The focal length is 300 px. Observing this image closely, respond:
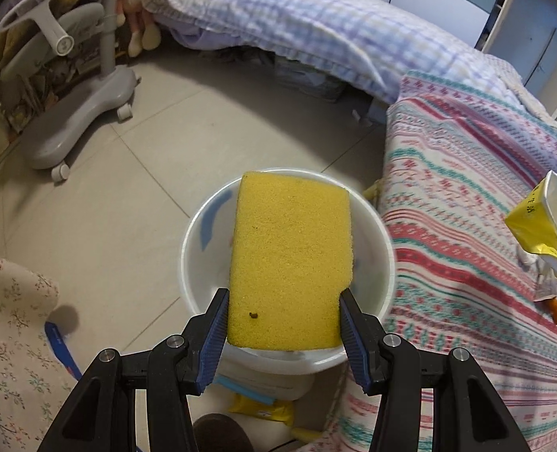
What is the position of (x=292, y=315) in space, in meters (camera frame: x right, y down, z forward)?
(0.006, 0.036, 0.095)

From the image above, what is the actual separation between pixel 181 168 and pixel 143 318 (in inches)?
15.57

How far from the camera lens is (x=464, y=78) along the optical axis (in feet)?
1.102

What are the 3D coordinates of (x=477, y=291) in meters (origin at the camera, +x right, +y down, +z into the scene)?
(0.196, 0.063, 0.181)

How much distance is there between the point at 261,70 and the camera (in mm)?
938

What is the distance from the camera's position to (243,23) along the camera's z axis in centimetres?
57.6

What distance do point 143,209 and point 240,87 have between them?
60.3 cm

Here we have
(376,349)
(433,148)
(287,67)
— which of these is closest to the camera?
(376,349)

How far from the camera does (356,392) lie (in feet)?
0.529

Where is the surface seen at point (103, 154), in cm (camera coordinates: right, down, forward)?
(-56.6, -23.5, 63.4)

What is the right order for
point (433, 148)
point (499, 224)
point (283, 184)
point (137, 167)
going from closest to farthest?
point (283, 184) → point (499, 224) → point (433, 148) → point (137, 167)

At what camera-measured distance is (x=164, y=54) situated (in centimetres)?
102.1

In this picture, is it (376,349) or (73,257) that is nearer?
(376,349)

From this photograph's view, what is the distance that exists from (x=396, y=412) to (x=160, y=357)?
0.215ft

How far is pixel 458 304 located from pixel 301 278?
0.179 m

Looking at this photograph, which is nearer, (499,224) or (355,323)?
(355,323)

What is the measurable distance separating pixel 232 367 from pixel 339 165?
0.592 meters

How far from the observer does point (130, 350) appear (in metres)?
0.395

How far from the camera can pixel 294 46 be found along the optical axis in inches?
21.01

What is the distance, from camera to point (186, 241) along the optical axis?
19.8 cm

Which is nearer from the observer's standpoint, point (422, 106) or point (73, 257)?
point (422, 106)

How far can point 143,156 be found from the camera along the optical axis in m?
0.639

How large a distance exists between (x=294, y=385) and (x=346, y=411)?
166 millimetres
